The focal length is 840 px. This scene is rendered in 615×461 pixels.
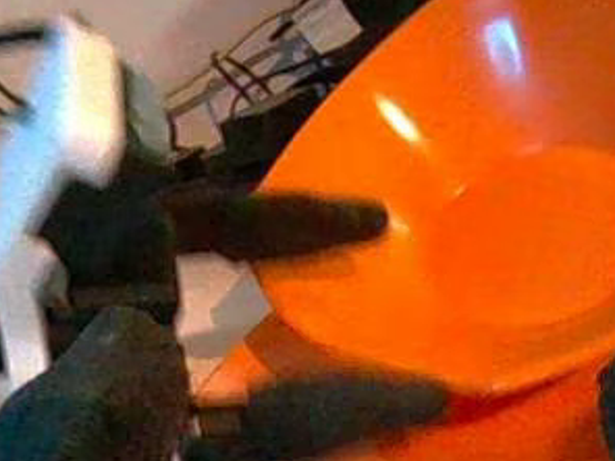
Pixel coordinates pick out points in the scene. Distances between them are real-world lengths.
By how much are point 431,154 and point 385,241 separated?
4.8 centimetres

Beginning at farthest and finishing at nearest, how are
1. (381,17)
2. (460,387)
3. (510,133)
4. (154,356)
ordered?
1. (381,17)
2. (510,133)
3. (460,387)
4. (154,356)

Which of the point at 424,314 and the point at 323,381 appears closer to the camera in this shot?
the point at 323,381

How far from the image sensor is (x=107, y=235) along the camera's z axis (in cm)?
20.8

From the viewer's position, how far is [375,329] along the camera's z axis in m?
0.29

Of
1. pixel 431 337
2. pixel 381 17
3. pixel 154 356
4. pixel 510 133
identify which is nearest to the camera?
pixel 154 356

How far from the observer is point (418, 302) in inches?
12.09

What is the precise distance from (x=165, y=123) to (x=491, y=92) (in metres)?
0.18

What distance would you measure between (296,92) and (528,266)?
1.005ft

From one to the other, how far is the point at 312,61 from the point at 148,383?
0.72 meters

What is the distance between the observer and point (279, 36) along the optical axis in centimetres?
79.2

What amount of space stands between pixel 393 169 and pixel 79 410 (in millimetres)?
281

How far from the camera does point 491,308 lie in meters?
0.29

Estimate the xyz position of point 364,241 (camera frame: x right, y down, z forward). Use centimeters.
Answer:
(2.1, 0.5, 31.2)

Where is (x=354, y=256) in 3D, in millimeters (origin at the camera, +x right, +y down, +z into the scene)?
(17, 10, 318)

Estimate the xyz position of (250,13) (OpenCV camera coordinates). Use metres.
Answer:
(-0.054, -0.203, 0.803)

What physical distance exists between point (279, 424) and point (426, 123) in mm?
165

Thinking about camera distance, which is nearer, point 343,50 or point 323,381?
point 323,381

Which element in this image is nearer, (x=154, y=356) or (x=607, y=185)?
(x=154, y=356)

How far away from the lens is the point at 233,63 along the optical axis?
2.632ft

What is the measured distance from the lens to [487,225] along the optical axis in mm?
323

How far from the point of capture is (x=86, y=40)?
200 millimetres

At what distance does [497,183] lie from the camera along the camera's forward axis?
13.23 inches
